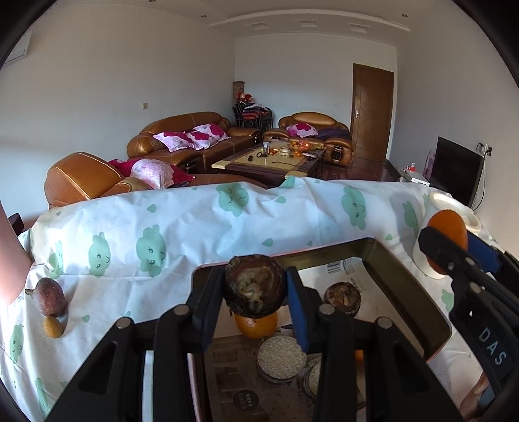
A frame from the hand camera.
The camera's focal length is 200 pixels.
I'm about to grab the dark brown fruit. How wide is it in millimetres? Just the number.
=> 34
What's the camera's distance to the white tablecloth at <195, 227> in millimetres? Just the number.
=> 234
camera to the tray distance pls
Use millimetres. Just the number.
=> 158
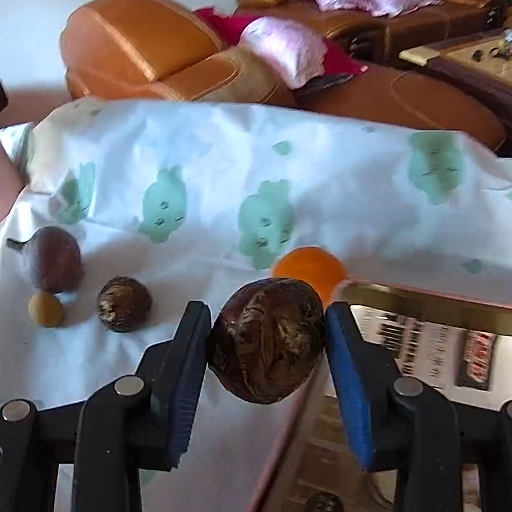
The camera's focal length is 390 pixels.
I'm about to grab the dark brown wrinkled round fruit. How wide is it in millimetres? Just the number.
=> 32
What's the camera's distance to the dark brown wrinkled round fruit in millimetres? Just the number.
=> 101
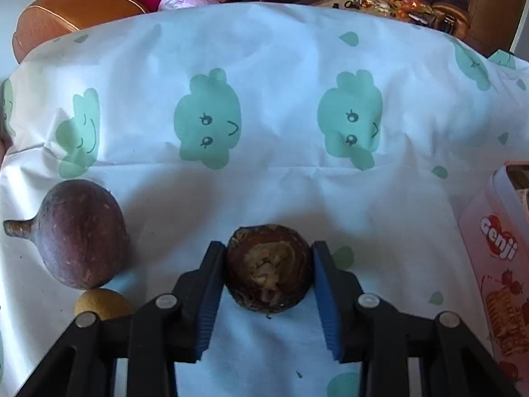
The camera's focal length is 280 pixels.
I'm about to grab the small dark-brown fruit at <269, 267>. How wide is it in millimetres? Just the number.
=> 35
What's the camera's distance to the small yellow fruit at <97, 302> in millimetres? Just the number.
=> 88
